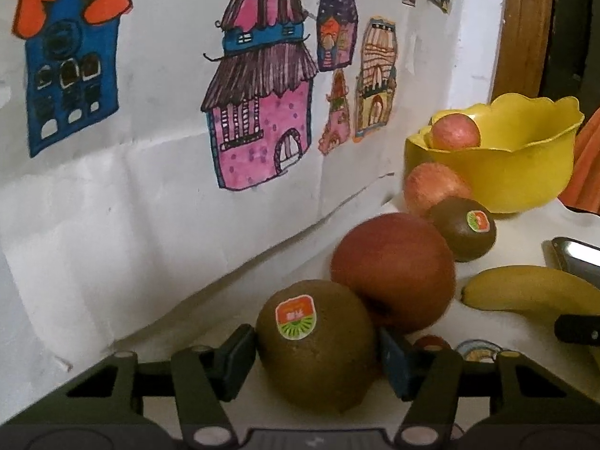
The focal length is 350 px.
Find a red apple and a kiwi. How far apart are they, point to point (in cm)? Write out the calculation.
Red apple: at (393, 260), depth: about 17.9 cm
Kiwi: at (317, 335), depth: about 13.1 cm
Offset across the image: about 4.8 cm
Depth offset = 17.9 - 13.1 = 4.8 cm
Total distance = sqrt(offset across the image^2 + depth offset^2) = sqrt(4.8^2 + 4.8^2) = 6.8 cm
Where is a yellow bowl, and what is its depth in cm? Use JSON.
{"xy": [521, 167], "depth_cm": 29.8}
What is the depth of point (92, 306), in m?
0.112
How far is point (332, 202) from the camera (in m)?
0.262
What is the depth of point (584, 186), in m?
0.702
